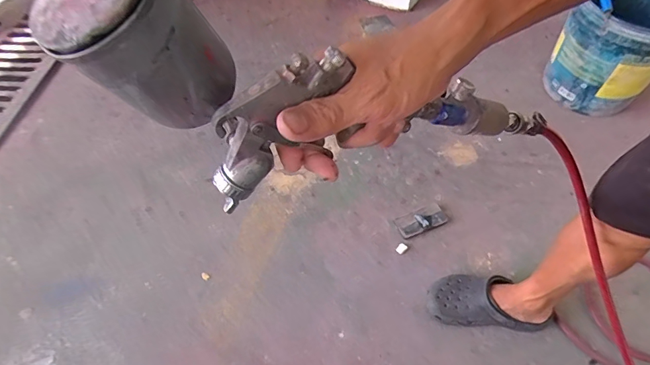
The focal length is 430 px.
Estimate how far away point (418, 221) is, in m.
1.099
